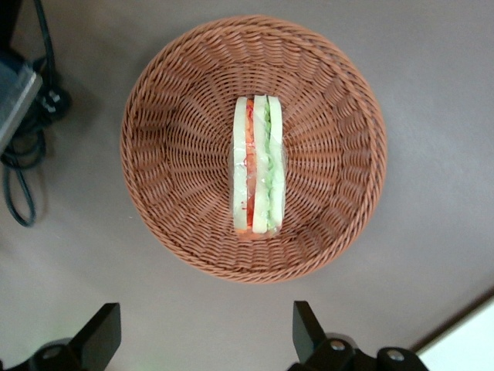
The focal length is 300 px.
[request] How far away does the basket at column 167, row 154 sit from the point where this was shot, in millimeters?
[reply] 383 mm
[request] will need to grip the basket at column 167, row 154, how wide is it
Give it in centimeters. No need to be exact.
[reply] 29 cm
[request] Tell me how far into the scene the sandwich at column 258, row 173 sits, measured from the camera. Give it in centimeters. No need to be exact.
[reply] 28 cm
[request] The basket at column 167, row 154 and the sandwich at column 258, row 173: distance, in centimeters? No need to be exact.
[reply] 15 cm
